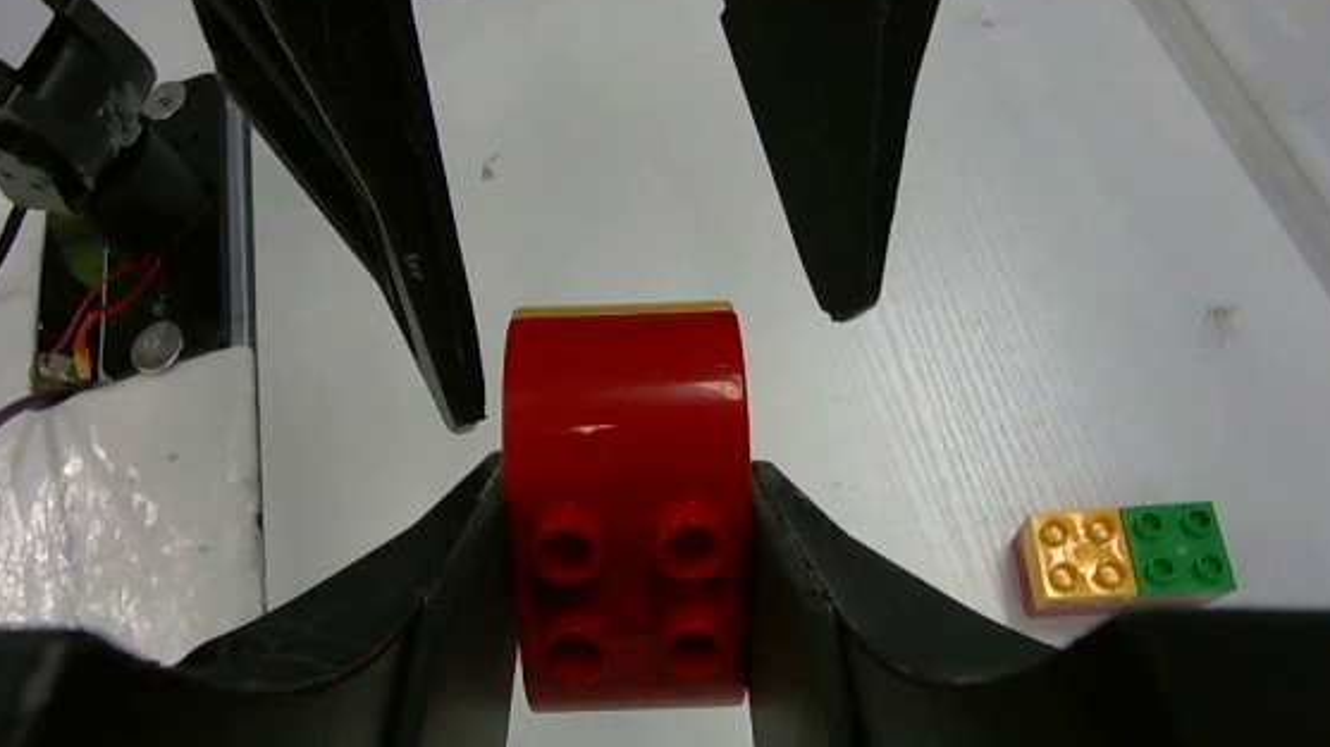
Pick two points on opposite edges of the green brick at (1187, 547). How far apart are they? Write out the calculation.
Physical size ≈ 3.2 cm
Edge pixels: (1132, 560), (1223, 540)
Size in the image = √((1223 - 1132)² + (560 - 540)²) = 93 px
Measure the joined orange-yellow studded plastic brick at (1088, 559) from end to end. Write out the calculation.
Physical size ≈ 3.8 cm
Edge pixels: (1018, 565), (1130, 557)
Size in the image = √((1130 - 1018)² + (565 - 557)²) = 112 px
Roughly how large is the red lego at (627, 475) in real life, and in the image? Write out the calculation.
Physical size ≈ 5.6 cm
Edge pixels: (622, 310), (634, 706)
Size in the image = √((634 - 622)² + (706 - 310)²) = 396 px
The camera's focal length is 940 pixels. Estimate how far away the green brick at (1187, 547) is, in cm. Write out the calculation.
Distance from the camera = focal length · physical size / size in the image = 940 · 3.2 / 93 = 32.3 cm
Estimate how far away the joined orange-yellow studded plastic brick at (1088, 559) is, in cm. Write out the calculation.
Distance from the camera = focal length · physical size / size in the image = 940 · 3.8 / 112 = 31.9 cm
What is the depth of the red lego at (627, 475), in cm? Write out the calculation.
Distance from the camera = focal length · physical size / size in the image = 940 · 5.6 / 396 = 13.3 cm
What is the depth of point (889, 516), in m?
0.39
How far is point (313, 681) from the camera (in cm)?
6.0
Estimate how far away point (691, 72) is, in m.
0.51
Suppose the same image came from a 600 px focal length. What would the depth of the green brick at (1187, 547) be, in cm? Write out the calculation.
Distance from the camera = focal length · physical size / size in the image = 600 · 3.2 / 93 = 20.6 cm
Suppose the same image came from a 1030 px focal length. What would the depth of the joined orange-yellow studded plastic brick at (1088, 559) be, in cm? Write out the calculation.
Distance from the camera = focal length · physical size / size in the image = 1030 · 3.8 / 112 = 34.9 cm
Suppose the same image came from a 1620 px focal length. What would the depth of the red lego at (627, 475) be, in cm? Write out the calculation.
Distance from the camera = focal length · physical size / size in the image = 1620 · 5.6 / 396 = 22.9 cm
